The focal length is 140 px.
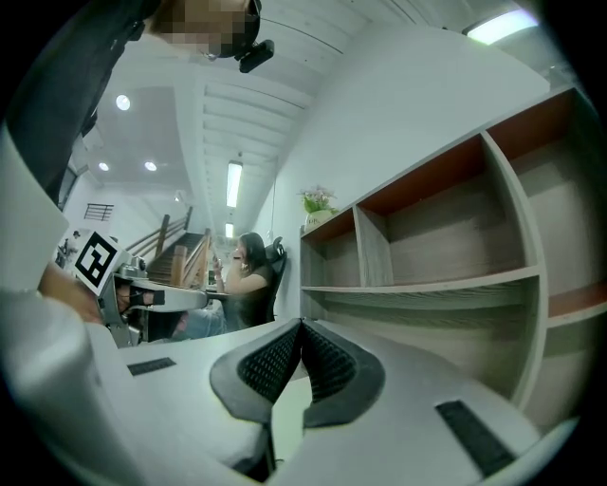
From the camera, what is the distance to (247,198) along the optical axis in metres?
2.978

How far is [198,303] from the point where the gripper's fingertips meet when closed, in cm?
16.1

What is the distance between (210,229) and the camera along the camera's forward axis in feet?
12.155

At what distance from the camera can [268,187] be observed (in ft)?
7.223

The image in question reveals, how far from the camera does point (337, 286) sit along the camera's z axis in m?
0.557

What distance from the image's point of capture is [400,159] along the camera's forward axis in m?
0.352

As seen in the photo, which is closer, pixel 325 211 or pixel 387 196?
pixel 387 196

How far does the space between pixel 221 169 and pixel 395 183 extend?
9.218 feet

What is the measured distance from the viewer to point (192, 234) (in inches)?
141.32

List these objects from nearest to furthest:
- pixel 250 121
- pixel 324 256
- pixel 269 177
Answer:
pixel 324 256, pixel 250 121, pixel 269 177

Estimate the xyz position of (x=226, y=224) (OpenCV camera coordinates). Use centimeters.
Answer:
(-223.8, -62.2, 383.0)

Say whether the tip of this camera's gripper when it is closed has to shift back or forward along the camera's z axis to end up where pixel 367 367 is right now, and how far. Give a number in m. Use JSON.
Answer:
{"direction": "back", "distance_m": 0.060}

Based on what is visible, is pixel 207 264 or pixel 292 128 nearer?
pixel 292 128

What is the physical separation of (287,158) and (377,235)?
154.7 cm

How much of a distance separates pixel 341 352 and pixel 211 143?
8.692ft

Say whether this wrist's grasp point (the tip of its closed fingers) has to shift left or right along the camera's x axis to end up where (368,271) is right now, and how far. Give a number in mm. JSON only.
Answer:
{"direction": "right", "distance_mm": 157}

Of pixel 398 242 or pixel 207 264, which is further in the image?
pixel 207 264

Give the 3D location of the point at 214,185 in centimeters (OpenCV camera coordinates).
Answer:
(-181.9, -124.1, 253.7)

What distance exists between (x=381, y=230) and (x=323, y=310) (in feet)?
1.321

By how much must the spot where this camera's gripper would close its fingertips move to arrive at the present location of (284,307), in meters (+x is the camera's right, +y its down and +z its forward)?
(-0.138, 0.408, 0.917)

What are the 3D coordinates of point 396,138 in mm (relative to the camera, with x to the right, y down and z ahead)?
(311, -359, 358)

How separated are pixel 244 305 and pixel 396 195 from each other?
83.9 centimetres

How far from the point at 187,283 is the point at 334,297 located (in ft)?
10.816

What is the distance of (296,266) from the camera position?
921 mm

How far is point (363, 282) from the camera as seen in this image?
299 mm

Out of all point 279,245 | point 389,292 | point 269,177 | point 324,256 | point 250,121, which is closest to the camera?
point 389,292

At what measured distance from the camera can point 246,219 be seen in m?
3.765
